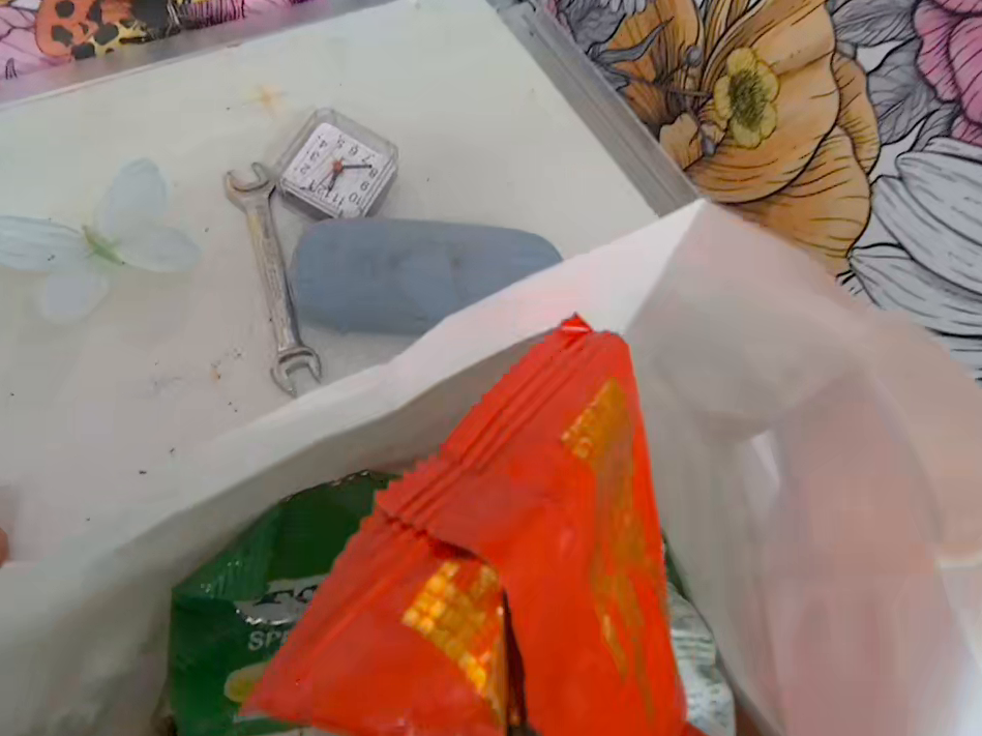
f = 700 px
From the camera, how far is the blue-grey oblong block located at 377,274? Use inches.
Roughly 15.2 inches
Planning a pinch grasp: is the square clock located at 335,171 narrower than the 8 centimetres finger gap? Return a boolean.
True
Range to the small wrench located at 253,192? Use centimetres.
Roughly 43.4 centimetres
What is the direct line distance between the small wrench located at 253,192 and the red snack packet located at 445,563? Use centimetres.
Roughly 39.7 centimetres
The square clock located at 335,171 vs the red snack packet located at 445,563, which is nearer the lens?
The red snack packet
